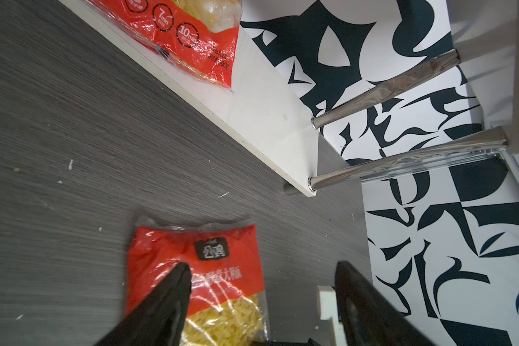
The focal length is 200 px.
Query: How should I move, left or right, to get my gripper in line with the bag at pixel x=225, y=320?
(a) left (b) right
Result: (a)
Query: What is the depth gap between the gripper fingertips and the bag at pixel x=225, y=320, along the approach direction only?
(a) 4 centimeters (b) 10 centimeters (c) 7 centimeters
Result: (c)
Query: In the gripper's own coordinates, how far up or down is the bag at pixel x=225, y=320 from its approach axis?
(a) up by 17 centimeters (b) down by 17 centimeters
Result: (b)
